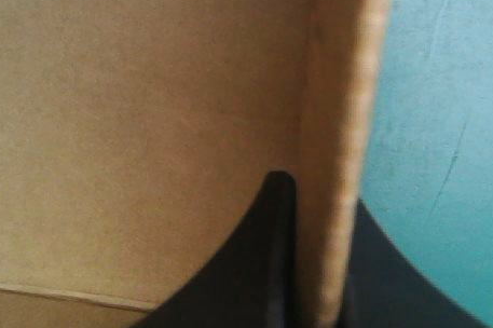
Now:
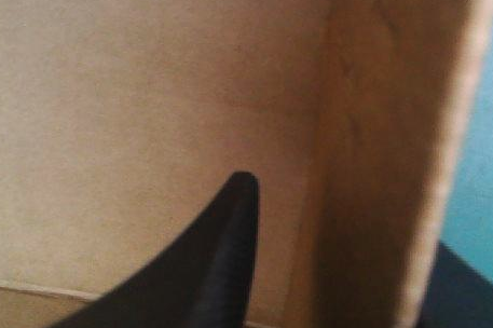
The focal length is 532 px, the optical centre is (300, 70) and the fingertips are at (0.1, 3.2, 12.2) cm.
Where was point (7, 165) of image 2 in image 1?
[16, 177]
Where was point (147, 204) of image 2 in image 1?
[146, 210]
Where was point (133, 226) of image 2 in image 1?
[134, 231]
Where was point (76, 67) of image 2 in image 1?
[75, 83]
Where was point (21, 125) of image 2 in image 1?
[27, 139]
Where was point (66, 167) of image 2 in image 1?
[70, 177]
